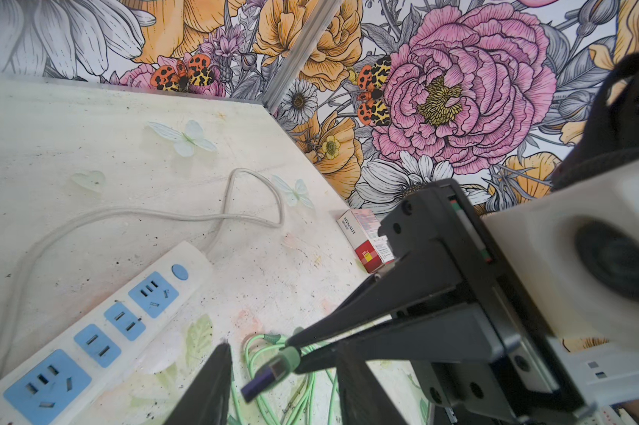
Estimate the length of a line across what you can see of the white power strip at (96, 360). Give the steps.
Physical size ≈ 5.0 cm
Edge pixels: (69, 328), (113, 379)
Apparent size = sqrt((113 - 69)^2 + (379 - 328)^2) = 67 px
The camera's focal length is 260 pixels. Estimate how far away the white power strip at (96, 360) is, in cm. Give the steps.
Distance from the camera = focal length * physical size / apparent size = 260 * 5.0 / 67 = 19.4 cm
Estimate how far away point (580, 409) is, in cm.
9.5
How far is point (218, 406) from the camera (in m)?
0.078
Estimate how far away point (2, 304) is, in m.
0.204
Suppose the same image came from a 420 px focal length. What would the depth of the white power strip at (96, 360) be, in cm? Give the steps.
Distance from the camera = focal length * physical size / apparent size = 420 * 5.0 / 67 = 31.3 cm
